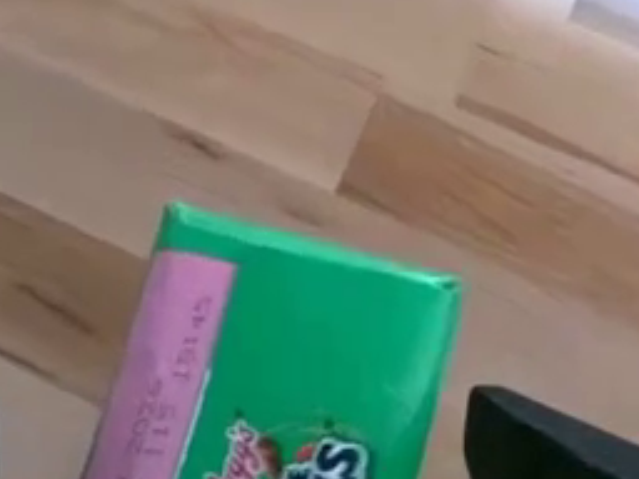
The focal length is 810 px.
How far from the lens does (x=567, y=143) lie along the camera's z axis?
26.9 centimetres

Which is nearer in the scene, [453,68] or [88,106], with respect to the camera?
[88,106]

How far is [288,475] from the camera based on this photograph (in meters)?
0.10

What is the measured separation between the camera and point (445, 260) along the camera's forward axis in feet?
0.81

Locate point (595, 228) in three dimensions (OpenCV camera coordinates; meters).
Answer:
(0.079, -0.003, 0.260)

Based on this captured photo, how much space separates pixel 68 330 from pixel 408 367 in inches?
5.58

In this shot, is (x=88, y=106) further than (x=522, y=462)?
Yes

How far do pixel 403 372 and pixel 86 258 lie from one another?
0.484 feet

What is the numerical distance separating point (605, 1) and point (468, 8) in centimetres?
4.6

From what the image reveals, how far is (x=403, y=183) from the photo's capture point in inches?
10.01

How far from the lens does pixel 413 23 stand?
276 mm

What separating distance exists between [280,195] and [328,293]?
0.470 ft

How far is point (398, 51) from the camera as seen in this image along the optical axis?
0.27 m

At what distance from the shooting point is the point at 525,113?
0.27 metres

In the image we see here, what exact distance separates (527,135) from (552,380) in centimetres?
7.6

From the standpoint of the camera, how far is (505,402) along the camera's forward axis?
104 mm

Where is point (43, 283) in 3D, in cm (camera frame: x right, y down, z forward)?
(-7.9, 1.2, 22.3)

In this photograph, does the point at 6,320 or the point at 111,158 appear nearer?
the point at 6,320

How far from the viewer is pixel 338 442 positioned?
3.87 inches

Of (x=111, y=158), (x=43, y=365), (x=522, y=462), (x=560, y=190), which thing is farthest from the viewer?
(x=560, y=190)

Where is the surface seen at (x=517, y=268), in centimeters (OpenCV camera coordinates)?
(5.6, 0.9, 25.1)

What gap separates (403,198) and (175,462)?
0.550 feet

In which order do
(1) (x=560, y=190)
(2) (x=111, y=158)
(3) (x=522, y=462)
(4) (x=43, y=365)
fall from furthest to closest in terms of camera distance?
(1) (x=560, y=190), (2) (x=111, y=158), (4) (x=43, y=365), (3) (x=522, y=462)
